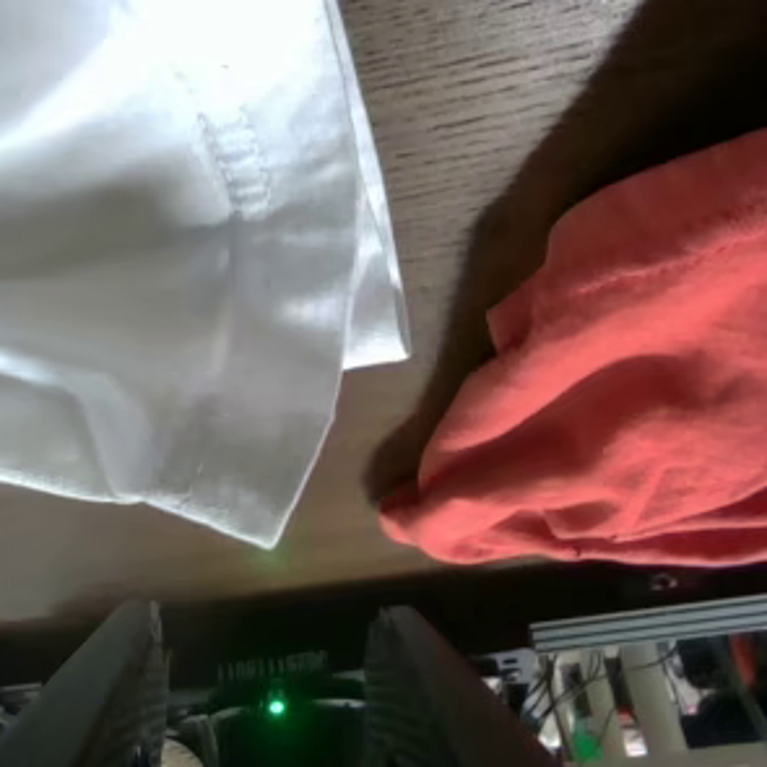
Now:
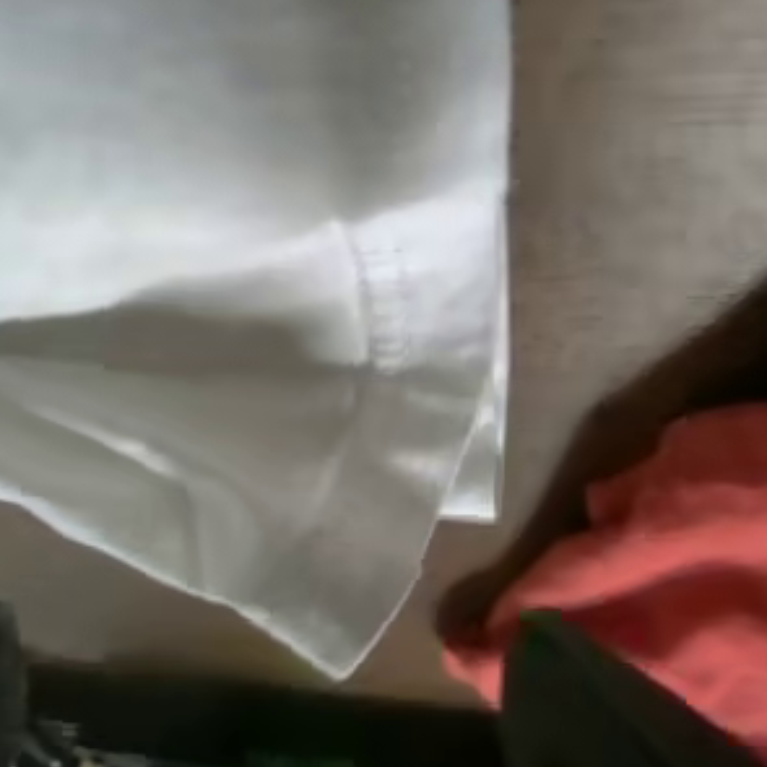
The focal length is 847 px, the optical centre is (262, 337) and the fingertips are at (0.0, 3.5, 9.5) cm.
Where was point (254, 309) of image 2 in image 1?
[92, 174]
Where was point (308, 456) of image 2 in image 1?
[191, 331]
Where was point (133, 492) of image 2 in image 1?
[15, 411]
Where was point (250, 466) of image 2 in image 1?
[130, 350]
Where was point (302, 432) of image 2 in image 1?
[179, 305]
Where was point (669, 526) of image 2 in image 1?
[572, 329]
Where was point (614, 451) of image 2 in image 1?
[507, 270]
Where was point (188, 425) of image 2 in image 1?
[53, 321]
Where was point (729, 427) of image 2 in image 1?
[612, 204]
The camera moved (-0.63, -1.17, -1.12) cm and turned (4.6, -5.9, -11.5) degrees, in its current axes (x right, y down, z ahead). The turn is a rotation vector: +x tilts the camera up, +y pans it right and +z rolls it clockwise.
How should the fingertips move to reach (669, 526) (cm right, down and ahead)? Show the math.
Same point in image 1: (572, 329)
Lens distortion: small
With the camera's turn undone = (572, 329) rotated by (-4.6, 5.9, 11.5) degrees = (665, 472)
Disparity in y = 472 − 526 = -54 px
Pixels from centre = 472 − 337 = 135 px
Depth = (focal length × move down − pixels from centre × move ahead) / disparity = (847 × (-1.17) − 135 × (-1.12)) / (-54) = (-990.99 − (-151.2)) / (-54) = -839.79 / (-54) = 15.6 cm
Right of the camera = (x − centre x) × depth / focal length = (669 − 262) × 15.6 / 847 = 7.5 cm
Down from the camera = (y − centre y) × depth / focal length = (526 − 337) × 15.6 / 847 = 3.5 cm
Offset = (right, down, depth) − fingertips = (7.5, 3.5, 15.6) − (0.0, 3.5, 9.5) = (7.5, 0.0, 6.1) cm
Would the fingertips close on that exact spot? no
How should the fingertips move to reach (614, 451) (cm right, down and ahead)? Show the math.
Same point in image 1: (507, 270)
Lens distortion: small
With the camera's turn undone = (507, 270) rotated by (-4.6, 5.9, 11.5) degrees = (606, 397)
Disparity in y = 397 − 451 = -54 px
Pixels from centre = 397 − 337 = 60 px
Depth = (focal length × move down − pixels from centre × move ahead) / disparity = (847 × (-1.17) − 60 × (-1.12)) / (-54) = (-990.99 − (-67.2)) / (-54) = -923.79 / (-54) = 17.1 cm
Right of the camera = (x − centre x) × depth / focal length = (614 − 262) × 17.1 / 847 = 7.1 cm
Down from the camera = (y − centre y) × depth / focal length = (451 − 337) × 17.1 / 847 = 2.3 cm
Offset = (right, down, depth) − fingertips = (7.1, 2.3, 17.1) − (0.0, 3.5, 9.5) = (7.1, -1.2, 7.6) cm
Would the fingertips close on that exact spot? no
